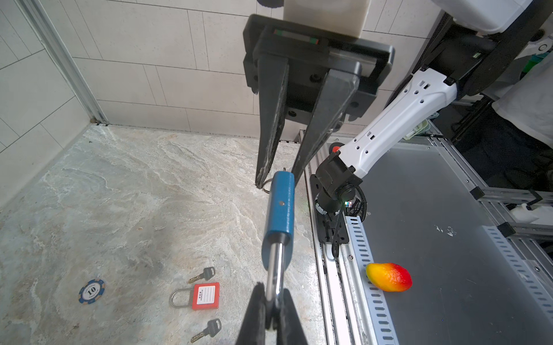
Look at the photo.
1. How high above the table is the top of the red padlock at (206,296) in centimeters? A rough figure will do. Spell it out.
two centimetres
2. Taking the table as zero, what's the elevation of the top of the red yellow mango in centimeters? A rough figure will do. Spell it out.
five centimetres
